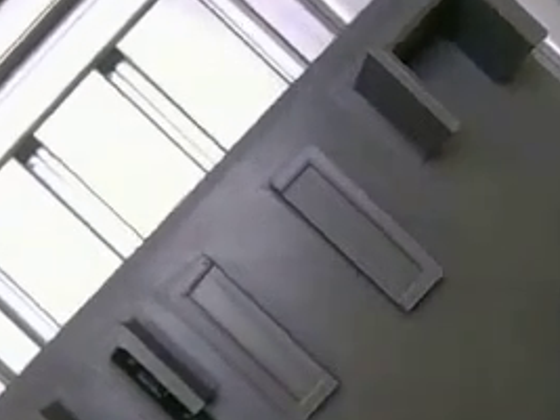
**Checking: how far is the point at x=454, y=85 from my camera right now? Roughly is fine.**
~11 in

**is the point at x=40, y=341 further away than 6 in from cam**
yes

**Estimate depth: the point at x=275, y=253. Roughly is fine.**
~10 in

**dist the point at x=454, y=85 to the point at x=181, y=313? Roughly is fine.**
~4 in

**Estimate the camera's range to the point at x=181, y=313. Roughly is fine.**
~10 in

**Judging from the image, how far is the point at x=128, y=19 from the point at x=40, y=341? Roughly is fine.**
~4 in

**How far back from the lens is the point at x=309, y=383? Roughly is fine.**
~10 in

